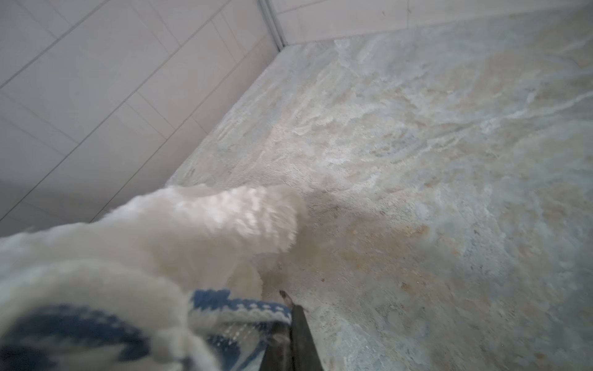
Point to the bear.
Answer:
[208,218]

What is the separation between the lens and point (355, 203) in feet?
0.938

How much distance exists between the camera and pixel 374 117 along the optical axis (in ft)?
1.147

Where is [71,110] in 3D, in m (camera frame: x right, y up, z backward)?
(-0.468, 0.186, -0.455)

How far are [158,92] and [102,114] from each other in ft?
0.445

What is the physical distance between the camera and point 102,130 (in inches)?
19.62

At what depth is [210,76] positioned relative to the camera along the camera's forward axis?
61.4 cm

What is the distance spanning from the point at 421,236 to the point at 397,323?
0.089 m

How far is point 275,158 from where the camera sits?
0.411 metres

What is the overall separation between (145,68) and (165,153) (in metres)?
0.199

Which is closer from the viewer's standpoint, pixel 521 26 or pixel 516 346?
pixel 516 346

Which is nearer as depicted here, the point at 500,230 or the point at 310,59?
the point at 500,230

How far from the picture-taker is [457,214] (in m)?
0.227

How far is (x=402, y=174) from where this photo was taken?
0.278 m

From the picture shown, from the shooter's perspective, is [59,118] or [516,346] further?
[59,118]

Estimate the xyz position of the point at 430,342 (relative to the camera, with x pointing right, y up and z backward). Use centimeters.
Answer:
(13.0, -11.9, -18.6)

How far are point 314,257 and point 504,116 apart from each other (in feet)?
0.945

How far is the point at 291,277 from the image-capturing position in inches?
10.76
